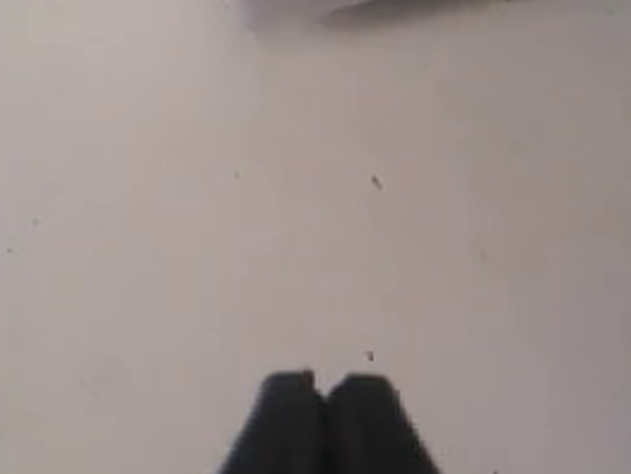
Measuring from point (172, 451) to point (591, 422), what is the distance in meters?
0.138

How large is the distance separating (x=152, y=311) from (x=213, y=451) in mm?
63

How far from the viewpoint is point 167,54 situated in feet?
1.717

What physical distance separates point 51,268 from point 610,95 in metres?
0.232

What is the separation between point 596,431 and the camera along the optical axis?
0.388m

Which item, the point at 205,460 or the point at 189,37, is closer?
the point at 205,460

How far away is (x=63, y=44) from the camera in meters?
0.536

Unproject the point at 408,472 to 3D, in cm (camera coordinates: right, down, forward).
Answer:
(0.7, 1.9, 9.6)

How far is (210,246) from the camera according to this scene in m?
0.455

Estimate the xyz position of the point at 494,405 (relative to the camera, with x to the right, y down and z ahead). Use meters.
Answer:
(0.059, 0.056, 0.399)

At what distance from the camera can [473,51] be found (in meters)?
0.501

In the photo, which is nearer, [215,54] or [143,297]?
[143,297]

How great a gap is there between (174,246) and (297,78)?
9.8cm

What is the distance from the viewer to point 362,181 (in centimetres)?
46.6

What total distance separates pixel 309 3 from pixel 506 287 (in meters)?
0.146

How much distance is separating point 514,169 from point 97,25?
20.9cm

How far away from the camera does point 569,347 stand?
40.9 centimetres

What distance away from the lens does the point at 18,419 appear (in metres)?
0.418

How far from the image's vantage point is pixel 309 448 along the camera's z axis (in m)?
0.100

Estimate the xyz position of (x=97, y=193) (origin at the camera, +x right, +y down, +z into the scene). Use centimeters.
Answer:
(-8.8, -1.8, 47.8)

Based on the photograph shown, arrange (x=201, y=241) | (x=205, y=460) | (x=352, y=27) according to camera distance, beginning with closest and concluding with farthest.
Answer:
(x=205, y=460), (x=201, y=241), (x=352, y=27)

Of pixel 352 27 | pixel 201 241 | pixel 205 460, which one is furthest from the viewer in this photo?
pixel 352 27
